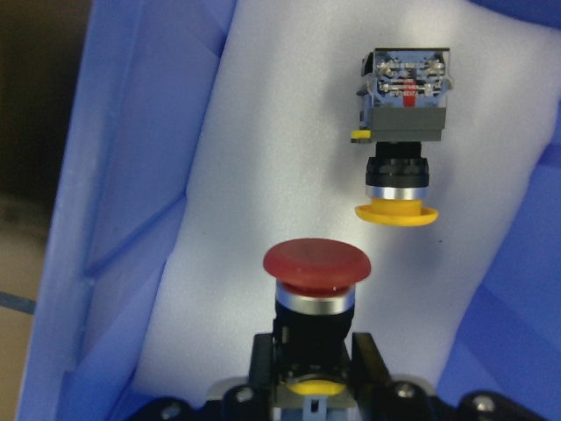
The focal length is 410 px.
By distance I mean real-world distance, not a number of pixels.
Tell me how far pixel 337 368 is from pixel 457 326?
130 millimetres

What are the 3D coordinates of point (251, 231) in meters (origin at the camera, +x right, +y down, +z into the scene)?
(-0.017, 0.011, 0.222)

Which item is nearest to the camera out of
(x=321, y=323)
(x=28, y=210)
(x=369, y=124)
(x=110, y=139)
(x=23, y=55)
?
(x=110, y=139)

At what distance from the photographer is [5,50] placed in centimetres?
22.7

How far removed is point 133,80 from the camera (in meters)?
0.105

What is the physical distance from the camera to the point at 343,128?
8.29 inches

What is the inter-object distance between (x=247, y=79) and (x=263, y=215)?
7.1 cm

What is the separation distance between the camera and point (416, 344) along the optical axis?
9.41 inches

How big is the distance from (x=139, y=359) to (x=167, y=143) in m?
0.146

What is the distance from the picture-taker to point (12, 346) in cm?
27.6

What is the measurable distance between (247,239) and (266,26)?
0.109m

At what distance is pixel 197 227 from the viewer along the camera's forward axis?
0.221 meters

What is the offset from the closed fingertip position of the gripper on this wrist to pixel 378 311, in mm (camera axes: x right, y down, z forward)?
(43, 0, 74)

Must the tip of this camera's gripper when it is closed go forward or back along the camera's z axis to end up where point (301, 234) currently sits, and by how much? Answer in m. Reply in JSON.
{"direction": "forward", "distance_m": 0.063}

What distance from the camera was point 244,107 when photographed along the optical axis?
0.680 ft

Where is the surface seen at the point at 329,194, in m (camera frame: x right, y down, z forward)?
(0.025, -0.009, 0.218)

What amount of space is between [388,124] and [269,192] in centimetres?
7.2

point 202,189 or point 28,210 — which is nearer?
point 202,189

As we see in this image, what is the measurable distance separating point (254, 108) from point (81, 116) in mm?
116

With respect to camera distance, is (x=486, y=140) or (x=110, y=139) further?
(x=486, y=140)

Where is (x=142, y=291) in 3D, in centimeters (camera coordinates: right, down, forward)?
(-6.4, 3.7, 18.7)

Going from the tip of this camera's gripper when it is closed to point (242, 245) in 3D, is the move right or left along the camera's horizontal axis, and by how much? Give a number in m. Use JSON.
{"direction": "left", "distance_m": 0.034}

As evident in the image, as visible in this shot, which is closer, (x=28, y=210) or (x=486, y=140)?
(x=486, y=140)

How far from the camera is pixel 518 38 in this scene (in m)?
0.201

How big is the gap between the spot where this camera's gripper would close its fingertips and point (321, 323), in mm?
29

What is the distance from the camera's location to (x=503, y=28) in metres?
0.200

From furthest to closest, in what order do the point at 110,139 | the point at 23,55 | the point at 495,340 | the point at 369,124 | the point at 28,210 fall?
the point at 28,210, the point at 23,55, the point at 495,340, the point at 369,124, the point at 110,139
